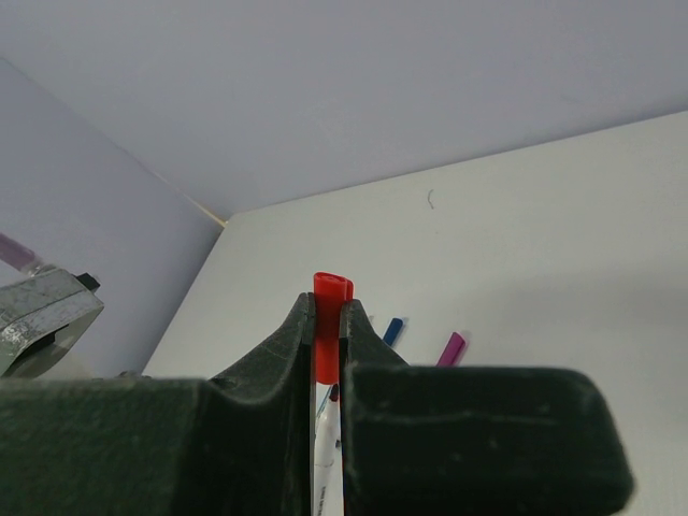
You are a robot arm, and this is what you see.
**Question:** Let me check the distance from the spot at (407, 67) to the spot at (665, 319).
A) 52 mm
B) 181 mm
C) 97 mm
D) 337 mm
**Answer:** D

**Question:** Between the spot at (665, 319) and the spot at (300, 71), which is further from where the shot was taken?
A) the spot at (300, 71)
B) the spot at (665, 319)
**Answer:** A

**Question:** Camera-to-spot at (185, 79) range?
A) 571 mm
B) 364 mm
**Answer:** A

**Question:** Estimate depth: the spot at (380, 294).
A) 342 mm
B) 712 mm
C) 238 mm
D) 494 mm
**Answer:** D

**Question:** distance from camera to the spot at (205, 497)?
A) 34 mm
B) 3 mm
C) 7 mm
D) 16 mm
**Answer:** A

**Question:** Please tell me the depth of the spot at (624, 320) as seen from the camera.
A) 657 mm
B) 324 mm
**Answer:** B

